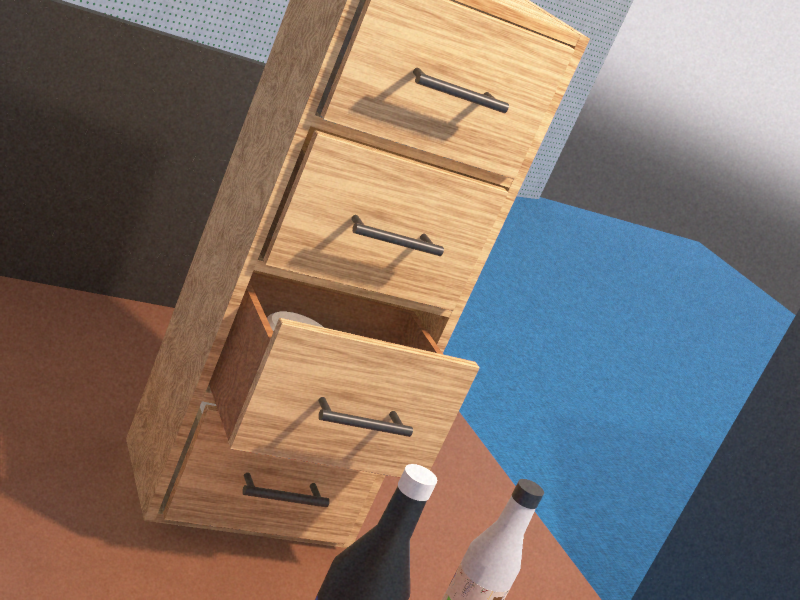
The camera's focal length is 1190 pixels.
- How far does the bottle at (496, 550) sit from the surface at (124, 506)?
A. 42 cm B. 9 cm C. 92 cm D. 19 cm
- A
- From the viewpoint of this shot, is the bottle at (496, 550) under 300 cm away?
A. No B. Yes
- B
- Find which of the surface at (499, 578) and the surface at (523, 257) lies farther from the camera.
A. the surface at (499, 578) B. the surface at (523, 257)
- B
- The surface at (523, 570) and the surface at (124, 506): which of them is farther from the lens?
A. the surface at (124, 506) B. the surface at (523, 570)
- B
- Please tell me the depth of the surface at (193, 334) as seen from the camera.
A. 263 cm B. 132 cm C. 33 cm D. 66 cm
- B
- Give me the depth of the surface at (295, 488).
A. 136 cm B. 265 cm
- A
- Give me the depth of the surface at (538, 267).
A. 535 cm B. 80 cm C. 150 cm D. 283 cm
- A
